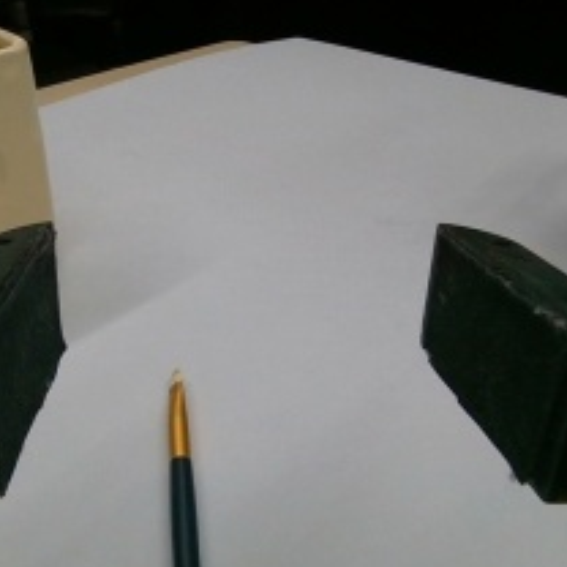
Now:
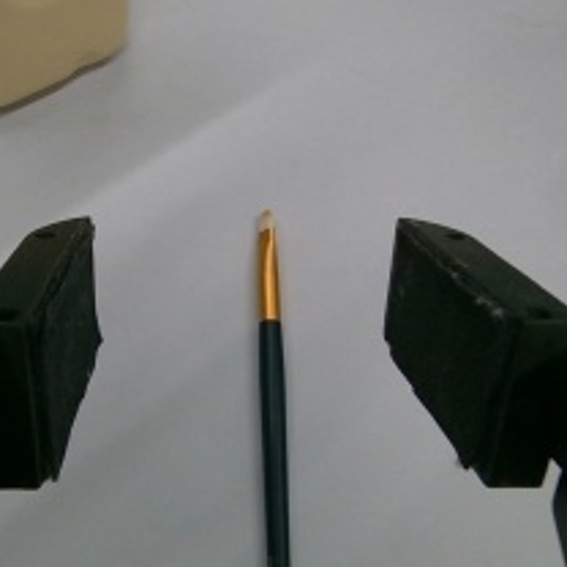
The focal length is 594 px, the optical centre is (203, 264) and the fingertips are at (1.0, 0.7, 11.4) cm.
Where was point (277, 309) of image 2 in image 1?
[187, 447]
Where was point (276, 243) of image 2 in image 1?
[185, 394]
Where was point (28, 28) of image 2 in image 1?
out of view
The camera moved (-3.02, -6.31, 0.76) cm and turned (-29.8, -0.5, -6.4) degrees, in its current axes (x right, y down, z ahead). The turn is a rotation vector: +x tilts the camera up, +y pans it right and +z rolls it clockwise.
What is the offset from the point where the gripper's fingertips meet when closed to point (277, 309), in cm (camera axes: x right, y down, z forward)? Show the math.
Same point in image 1: (187, 447)
Lens distortion: small
Corrected for the turn = (187, 447) rotated by (29.8, 0.5, 6.4) degrees = (190, 128)
Disparity in y = 128 − 309 = -181 px
Pixels from centre = 128 − 264 = -136 px
Depth = (focal length × move down − pixels from centre × move ahead) / disparity = (594 × (-6.31) − (-136) × 0.76) / (-181) = (-3748.14 − (-103.36)) / (-181) = -3644.78 / (-181) = 20.1 cm
Right of the camera = (x − centre x) × depth / focal length = (277 − 203) × 20.1 / 594 = 2.5 cm
Down from the camera = (y − centre y) × depth / focal length = (309 − 264) × 20.1 / 594 = 1.5 cm
Offset = (right, down, depth) − fingertips = (2.5, 1.5, 20.1) − (1.0, 0.7, 11.4) = (1.5, 0.8, 8.7) cm
Between the fingers? no
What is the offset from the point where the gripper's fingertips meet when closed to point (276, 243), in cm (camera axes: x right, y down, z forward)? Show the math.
Same point in image 1: (185, 394)
Lens distortion: small
Corrected for the turn = (185, 394) rotated by (29.8, 0.5, 6.4) degrees = (193, 75)
Disparity in y = 75 − 243 = -168 px
Pixels from centre = 75 − 264 = -189 px
Depth = (focal length × move down − pixels from centre × move ahead) / disparity = (594 × (-6.31) − (-189) × 0.76) / (-168) = (-3748.14 − (-143.64)) / (-168) = -3604.5 / (-168) = 21.5 cm
Right of the camera = (x − centre x) × depth / focal length = (276 − 203) × 21.5 / 594 = 2.6 cm
Down from the camera = (y − centre y) × depth / focal length = (243 − 264) × 21.5 / 594 = -0.8 cm
Offset = (right, down, depth) − fingertips = (2.6, -0.8, 21.5) − (1.0, 0.7, 11.4) = (1.6, -1.5, 10.1) cm
Between the fingers? no
